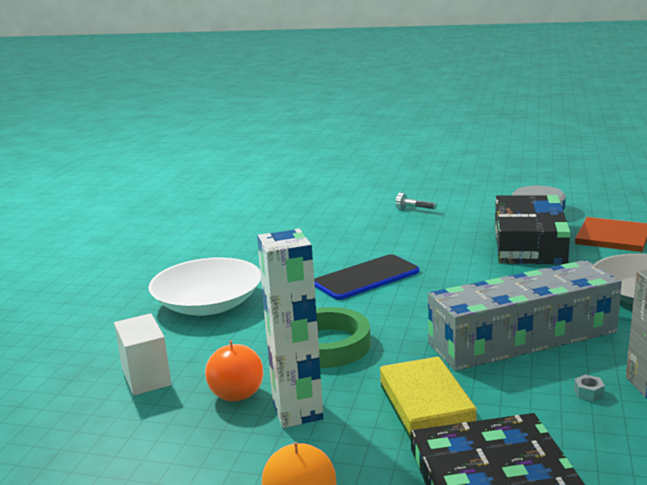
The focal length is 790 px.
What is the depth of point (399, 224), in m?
1.275
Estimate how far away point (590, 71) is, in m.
2.370
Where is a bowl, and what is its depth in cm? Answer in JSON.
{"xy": [205, 285], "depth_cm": 108.3}
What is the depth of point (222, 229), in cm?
129.7
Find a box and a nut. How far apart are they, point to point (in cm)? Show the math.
Box: at (291, 326), depth ≈ 73.7 cm
Nut: at (589, 388), depth ≈ 78.6 cm
Difference in the image plane ≈ 30.3 cm
Depth difference = 78.6 − 73.7 = 4.9 cm
Total distance = √(difference in the image plane² + depth difference²) = √(30.3² + 4.9²) = 30.7 cm
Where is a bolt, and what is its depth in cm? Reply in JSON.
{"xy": [418, 204], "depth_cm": 131.3}
